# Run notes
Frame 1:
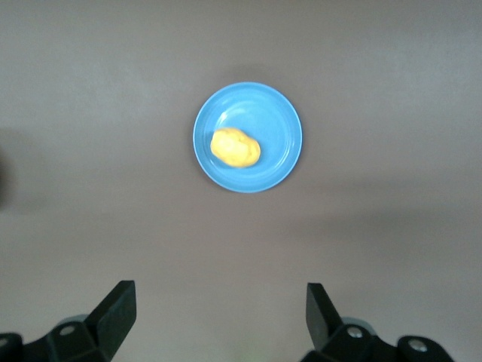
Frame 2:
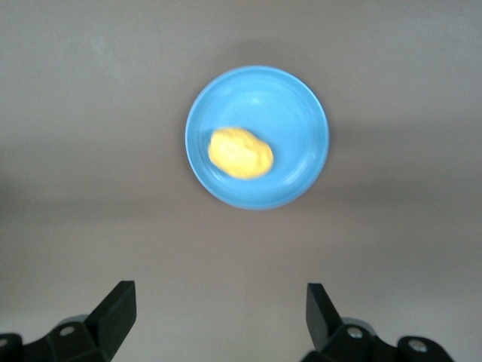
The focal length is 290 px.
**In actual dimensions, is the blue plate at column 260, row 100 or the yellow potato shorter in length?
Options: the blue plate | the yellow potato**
the yellow potato

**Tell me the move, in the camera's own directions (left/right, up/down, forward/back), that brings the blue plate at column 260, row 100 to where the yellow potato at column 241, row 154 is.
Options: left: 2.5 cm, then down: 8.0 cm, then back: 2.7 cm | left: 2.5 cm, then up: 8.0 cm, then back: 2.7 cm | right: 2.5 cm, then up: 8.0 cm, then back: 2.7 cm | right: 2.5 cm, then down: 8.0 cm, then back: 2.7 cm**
left: 2.5 cm, then down: 8.0 cm, then back: 2.7 cm

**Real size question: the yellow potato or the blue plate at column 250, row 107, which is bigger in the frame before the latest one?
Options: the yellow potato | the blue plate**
the blue plate

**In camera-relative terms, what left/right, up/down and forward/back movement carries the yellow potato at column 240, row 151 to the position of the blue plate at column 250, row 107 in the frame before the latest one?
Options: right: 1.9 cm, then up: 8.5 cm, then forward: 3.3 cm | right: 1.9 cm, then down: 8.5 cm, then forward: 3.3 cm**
right: 1.9 cm, then up: 8.5 cm, then forward: 3.3 cm

